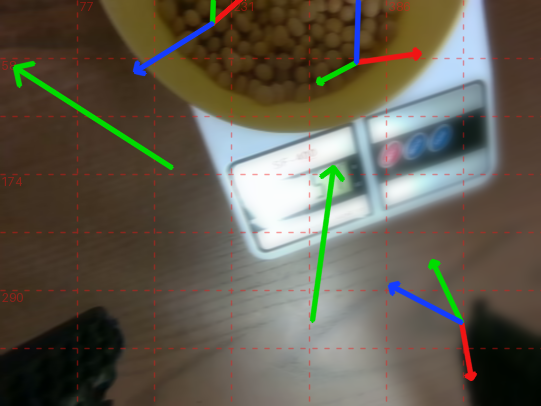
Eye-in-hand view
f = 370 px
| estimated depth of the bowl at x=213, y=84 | 5.6 in |
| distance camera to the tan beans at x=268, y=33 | 5.7 in |
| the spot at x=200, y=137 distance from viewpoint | 7.9 in |
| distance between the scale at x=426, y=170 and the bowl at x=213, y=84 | 4.9 in |
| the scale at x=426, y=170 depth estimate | 7.8 in |
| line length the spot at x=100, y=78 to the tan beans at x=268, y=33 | 3.8 in |
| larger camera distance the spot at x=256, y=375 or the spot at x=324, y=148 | the spot at x=256, y=375 |
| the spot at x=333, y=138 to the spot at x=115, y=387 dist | 8.2 in |
